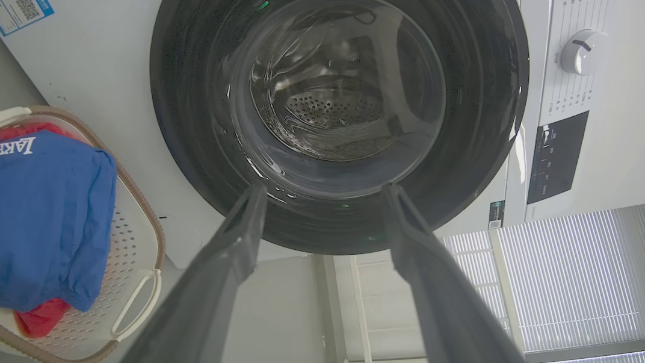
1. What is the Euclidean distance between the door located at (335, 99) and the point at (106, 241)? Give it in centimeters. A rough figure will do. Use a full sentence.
The vector from the door located at (335, 99) to the point at (106, 241) has a length of 41 centimeters.
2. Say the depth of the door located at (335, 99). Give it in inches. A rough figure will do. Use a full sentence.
Seen from the camera, the door located at (335, 99) lies at a depth of 19 inches.
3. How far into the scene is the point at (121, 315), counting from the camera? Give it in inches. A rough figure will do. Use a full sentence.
The point at (121, 315) appears at a camera distance of 17 inches.
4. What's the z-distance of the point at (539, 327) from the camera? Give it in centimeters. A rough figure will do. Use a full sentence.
The z-distance from the camera to the point at (539, 327) is 186 centimeters.
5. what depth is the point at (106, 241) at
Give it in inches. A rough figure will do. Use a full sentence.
The distance from the camera to the point at (106, 241) is 17 inches.
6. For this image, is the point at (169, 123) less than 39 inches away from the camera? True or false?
true
